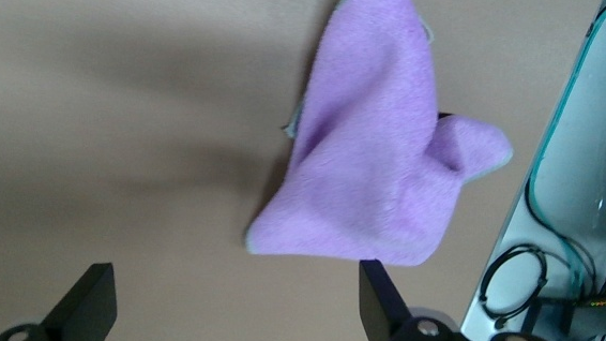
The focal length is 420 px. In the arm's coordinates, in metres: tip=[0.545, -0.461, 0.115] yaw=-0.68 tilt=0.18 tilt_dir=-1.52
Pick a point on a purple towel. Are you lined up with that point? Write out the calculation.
Purple towel: pixel (378, 172)
Where the gripper would land: (226, 157)
Gap right in the image ≈ 0.088 m
Gap up in the image ≈ 0.004 m
Image right, in the arm's axes = (cos(yaw), sin(yaw)) = (cos(-0.68), sin(-0.68)) = (0.778, -0.629)
Image up, in the arm's axes = (-sin(yaw), cos(yaw)) = (0.629, 0.778)
Move = gap right * image right + gap up * image up = 0.088 * (0.778, -0.629) + 0.004 * (0.629, 0.778) = (0.071, -0.052) m
Goal = tip + move = (0.545, -0.461) + (0.071, -0.052) = (0.616, -0.513) m
Distance to move = sqrt(0.071^2 + (-0.052)^2) = 0.088 m
Lined up (within 0.02 m)? 0.088 >= 0.02, so no
